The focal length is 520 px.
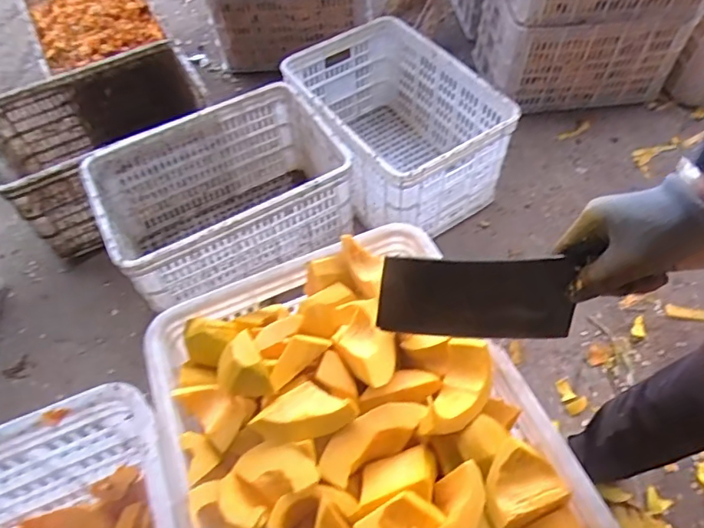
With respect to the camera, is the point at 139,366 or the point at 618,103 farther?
the point at 618,103

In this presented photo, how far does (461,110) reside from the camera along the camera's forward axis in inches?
51.61

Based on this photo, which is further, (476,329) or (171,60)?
(171,60)

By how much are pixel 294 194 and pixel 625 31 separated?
1000 millimetres

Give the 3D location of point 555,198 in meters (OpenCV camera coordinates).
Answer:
(0.527, -0.170, 1.339)

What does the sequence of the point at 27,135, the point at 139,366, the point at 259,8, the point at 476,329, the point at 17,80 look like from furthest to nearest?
the point at 17,80
the point at 259,8
the point at 27,135
the point at 139,366
the point at 476,329

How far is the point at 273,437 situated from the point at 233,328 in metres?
0.15

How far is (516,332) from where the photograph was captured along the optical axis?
457mm

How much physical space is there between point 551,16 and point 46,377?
1521 mm

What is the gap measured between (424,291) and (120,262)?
2.533 feet

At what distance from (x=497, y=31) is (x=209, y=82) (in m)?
0.99

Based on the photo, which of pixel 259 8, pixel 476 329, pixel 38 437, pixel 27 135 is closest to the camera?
pixel 476 329

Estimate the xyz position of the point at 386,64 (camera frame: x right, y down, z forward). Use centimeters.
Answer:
(10.0, -58.3, 151.5)

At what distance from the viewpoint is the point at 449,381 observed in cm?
54.3

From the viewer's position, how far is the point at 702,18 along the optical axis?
1372 millimetres

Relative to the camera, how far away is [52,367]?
1.21 m

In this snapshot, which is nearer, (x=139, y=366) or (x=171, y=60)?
(x=139, y=366)

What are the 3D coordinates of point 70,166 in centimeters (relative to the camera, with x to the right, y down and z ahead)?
(-66.4, -23.1, 122.2)

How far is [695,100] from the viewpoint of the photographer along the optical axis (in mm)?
1511

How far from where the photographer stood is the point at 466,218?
1319mm

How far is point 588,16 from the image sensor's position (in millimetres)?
1319

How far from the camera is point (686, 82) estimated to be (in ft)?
4.89

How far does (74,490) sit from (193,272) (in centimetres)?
51.4
